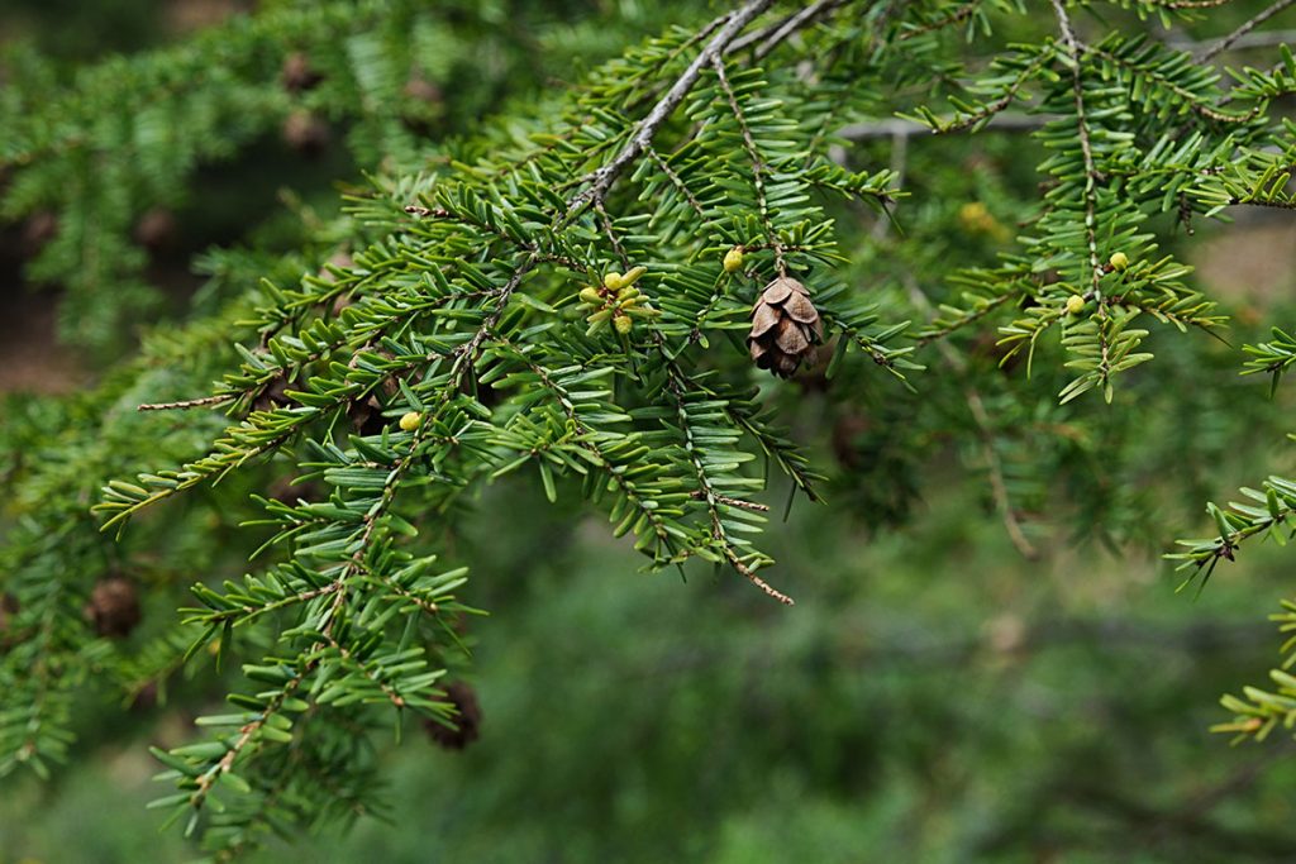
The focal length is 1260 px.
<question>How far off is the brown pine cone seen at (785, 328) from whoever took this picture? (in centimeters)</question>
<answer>23.9 cm</answer>
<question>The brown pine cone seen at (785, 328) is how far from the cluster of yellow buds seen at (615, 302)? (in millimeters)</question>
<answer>33 mm</answer>
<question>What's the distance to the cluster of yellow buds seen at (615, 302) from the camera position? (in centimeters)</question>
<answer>24.3 cm</answer>
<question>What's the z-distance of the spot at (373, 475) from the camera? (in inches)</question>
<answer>9.5 in</answer>
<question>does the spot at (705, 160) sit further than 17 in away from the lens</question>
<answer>no</answer>
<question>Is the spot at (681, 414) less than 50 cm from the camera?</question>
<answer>yes</answer>
